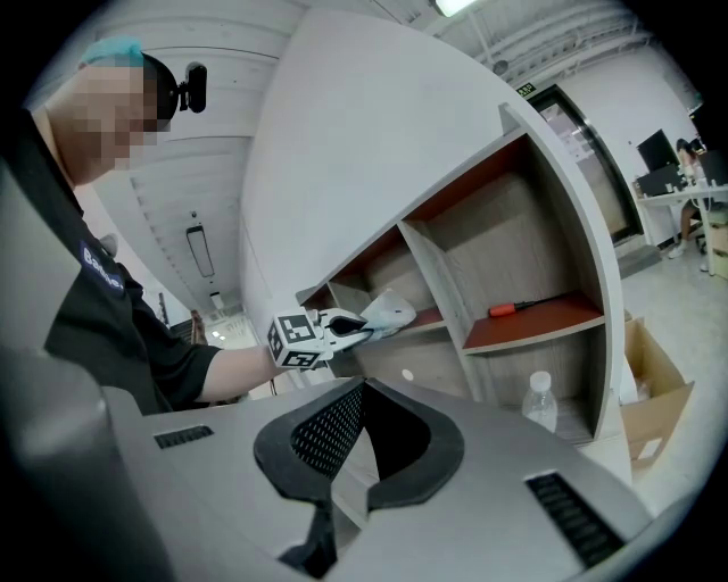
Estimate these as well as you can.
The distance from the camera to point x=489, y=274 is 33.0 cm.
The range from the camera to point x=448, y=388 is 49.0 cm.
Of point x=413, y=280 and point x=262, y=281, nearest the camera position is point x=413, y=280.
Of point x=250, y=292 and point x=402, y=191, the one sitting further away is point x=250, y=292.
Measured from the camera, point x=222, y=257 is 236.0 cm away.
